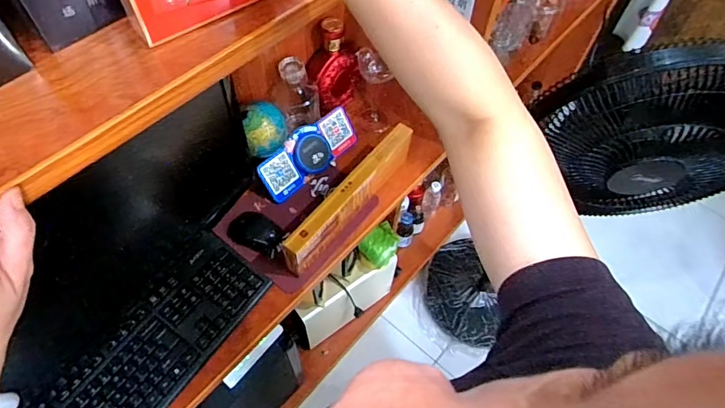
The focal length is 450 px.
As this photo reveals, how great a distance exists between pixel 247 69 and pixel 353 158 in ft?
0.910

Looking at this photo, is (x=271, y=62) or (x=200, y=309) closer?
(x=200, y=309)

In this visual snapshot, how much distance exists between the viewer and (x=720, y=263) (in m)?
1.493

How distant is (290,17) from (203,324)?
504 millimetres

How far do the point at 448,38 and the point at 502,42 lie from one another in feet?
2.488

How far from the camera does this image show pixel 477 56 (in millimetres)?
321

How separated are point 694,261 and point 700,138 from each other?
3.656ft

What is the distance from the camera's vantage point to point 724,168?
0.657 meters

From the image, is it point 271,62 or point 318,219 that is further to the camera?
point 271,62

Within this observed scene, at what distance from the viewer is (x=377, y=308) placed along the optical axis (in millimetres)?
1429

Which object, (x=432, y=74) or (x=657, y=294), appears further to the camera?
(x=657, y=294)

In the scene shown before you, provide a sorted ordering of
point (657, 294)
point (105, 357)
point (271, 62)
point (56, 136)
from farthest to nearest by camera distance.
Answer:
point (657, 294), point (271, 62), point (105, 357), point (56, 136)

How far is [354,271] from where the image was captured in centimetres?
117.9

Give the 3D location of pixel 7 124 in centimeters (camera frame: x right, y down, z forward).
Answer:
(-23.6, -5.3, 29.6)

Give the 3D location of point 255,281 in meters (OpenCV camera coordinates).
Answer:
(-0.177, 0.127, 0.746)

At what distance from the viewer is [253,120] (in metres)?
0.757

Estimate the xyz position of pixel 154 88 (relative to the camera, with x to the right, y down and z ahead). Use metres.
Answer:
(-0.145, -0.081, 0.313)

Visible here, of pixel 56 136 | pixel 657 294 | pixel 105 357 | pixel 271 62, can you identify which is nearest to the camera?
pixel 56 136

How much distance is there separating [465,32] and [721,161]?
0.543 m

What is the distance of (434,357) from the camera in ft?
4.565

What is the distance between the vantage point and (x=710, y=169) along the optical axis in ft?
2.176

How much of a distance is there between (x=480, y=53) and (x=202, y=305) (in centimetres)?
56.9

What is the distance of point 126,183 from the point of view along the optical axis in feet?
2.256
